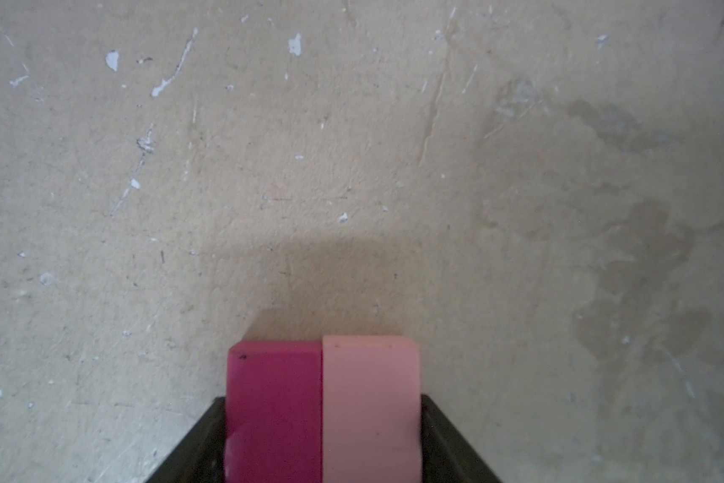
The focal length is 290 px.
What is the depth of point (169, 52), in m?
0.11
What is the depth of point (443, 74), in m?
0.11
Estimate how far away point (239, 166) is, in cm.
10.6
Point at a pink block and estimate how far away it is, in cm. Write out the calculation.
Position in the image: (373, 451)
Edge pixels: (323, 421), (420, 421)
Apparent span = 420 - 323 = 97 px
Physical span ≈ 2.8 cm
Depth = focal length * physical span / apparent span = 290 * 2.8 / 97 = 8.4 cm
